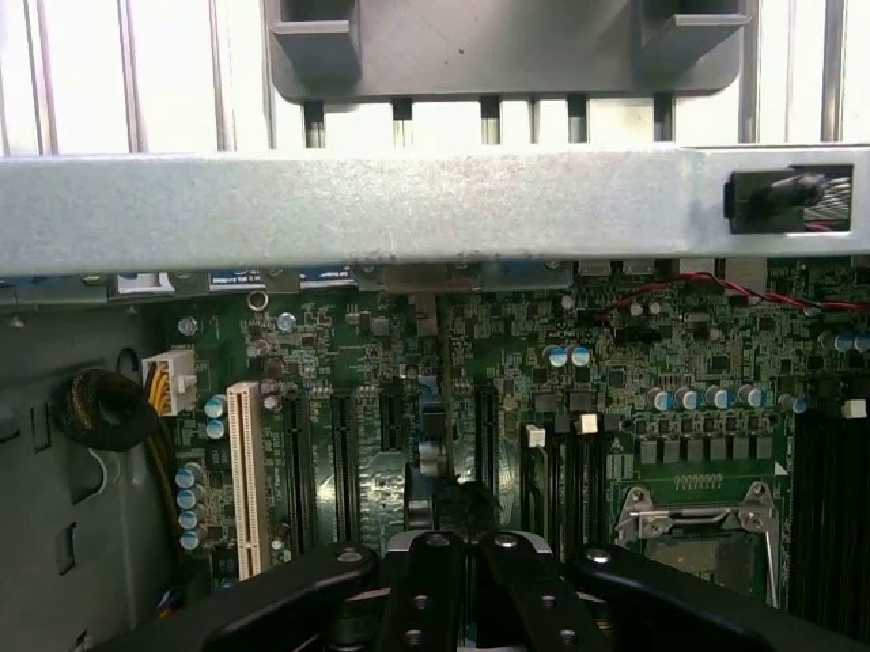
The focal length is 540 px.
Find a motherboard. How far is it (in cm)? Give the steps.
Position in the image: (623, 404)
Endpoints: (175, 437), (794, 433)
Span in the image = sqrt((794 - 175)**2 + (437 - 433)**2) = 619 px
Actual span ~ 27.3 cm
Distance from the camera = focal length * actual span / span in the image = 540 * 27.3 / 619 = 23.8 cm
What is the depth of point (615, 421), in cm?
22.0
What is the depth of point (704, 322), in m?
0.23
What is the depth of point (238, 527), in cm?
22.3
